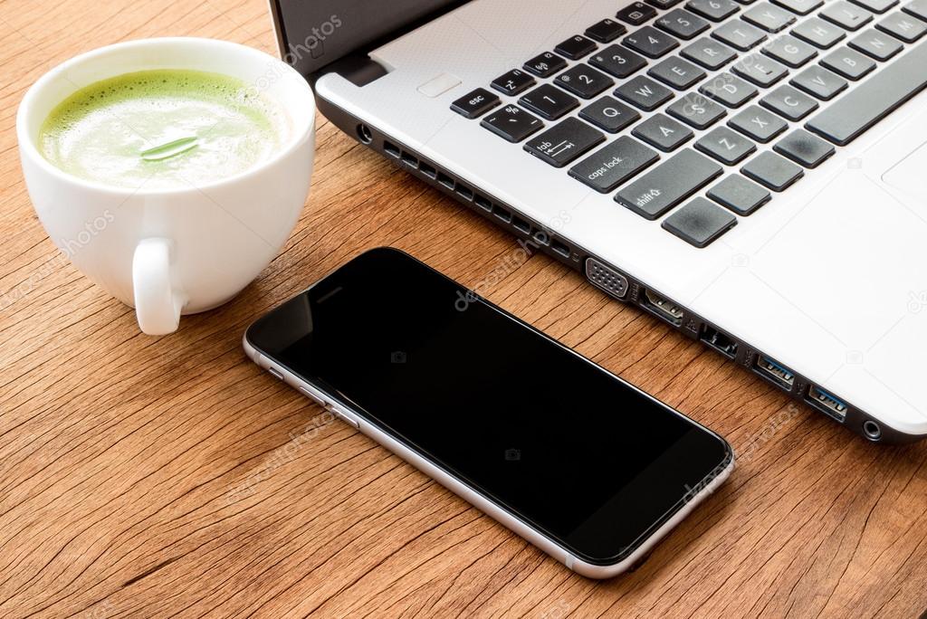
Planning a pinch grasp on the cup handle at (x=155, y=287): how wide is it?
about 1.2 cm
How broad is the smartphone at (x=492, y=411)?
about 5.6 cm
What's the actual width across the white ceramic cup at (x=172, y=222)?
about 8.6 cm
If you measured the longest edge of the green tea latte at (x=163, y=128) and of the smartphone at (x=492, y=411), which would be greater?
the smartphone
